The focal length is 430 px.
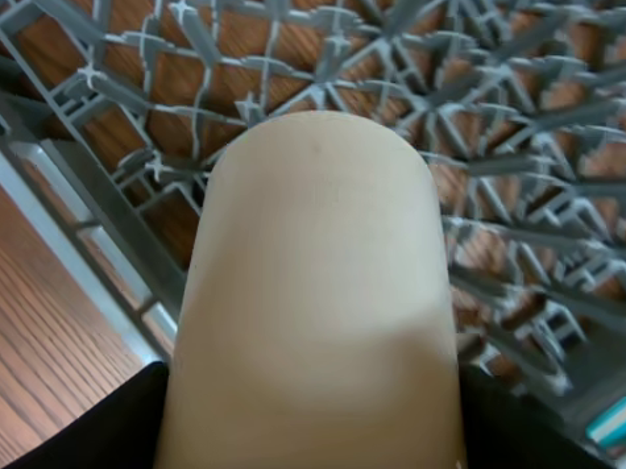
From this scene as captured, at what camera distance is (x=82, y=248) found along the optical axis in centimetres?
19.6

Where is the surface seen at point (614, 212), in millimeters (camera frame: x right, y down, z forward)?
(211, -15, 298)

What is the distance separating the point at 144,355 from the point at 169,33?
0.194 m

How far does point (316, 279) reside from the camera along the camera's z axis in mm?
79

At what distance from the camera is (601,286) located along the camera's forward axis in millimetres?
306

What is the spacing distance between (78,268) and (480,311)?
0.256 metres

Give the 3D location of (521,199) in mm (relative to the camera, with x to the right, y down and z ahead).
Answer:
(142, -24, 292)

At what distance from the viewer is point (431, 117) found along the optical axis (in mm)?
281

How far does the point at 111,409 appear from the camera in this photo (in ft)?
0.232

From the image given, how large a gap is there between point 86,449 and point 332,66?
0.253m

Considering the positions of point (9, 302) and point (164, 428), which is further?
point (9, 302)

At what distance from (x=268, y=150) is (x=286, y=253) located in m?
0.027

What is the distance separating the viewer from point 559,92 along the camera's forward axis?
28.4 centimetres

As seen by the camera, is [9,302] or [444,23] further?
[9,302]

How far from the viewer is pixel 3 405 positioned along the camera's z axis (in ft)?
1.005

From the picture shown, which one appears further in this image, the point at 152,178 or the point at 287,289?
the point at 152,178

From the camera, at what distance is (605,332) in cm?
30.6
